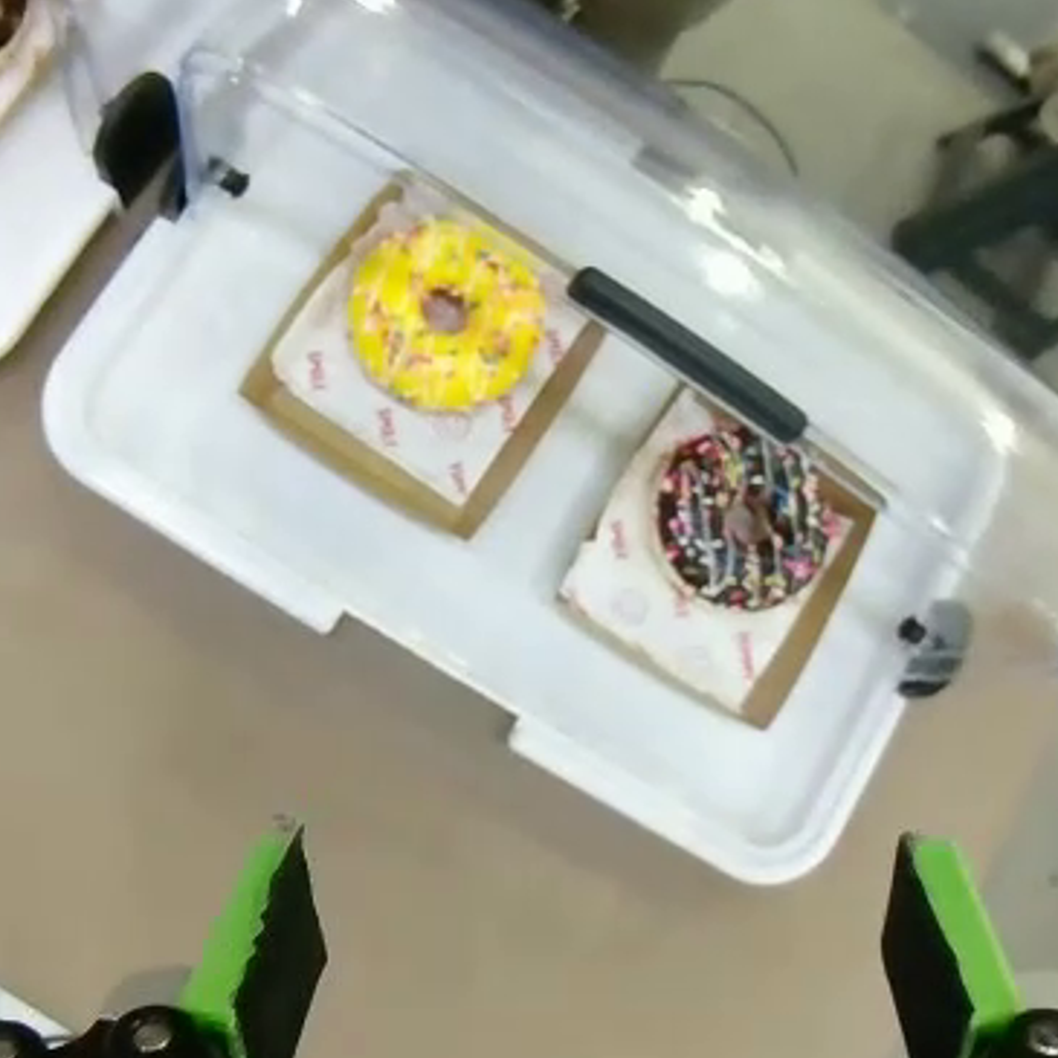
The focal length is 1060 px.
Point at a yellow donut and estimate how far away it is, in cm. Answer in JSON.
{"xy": [444, 300], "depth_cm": 50.3}
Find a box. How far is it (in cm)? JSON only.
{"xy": [407, 456], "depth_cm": 51.2}
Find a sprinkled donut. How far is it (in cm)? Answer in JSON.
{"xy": [740, 517], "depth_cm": 51.4}
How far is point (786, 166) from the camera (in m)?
1.56
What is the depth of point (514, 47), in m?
0.36
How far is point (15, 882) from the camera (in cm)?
46.0
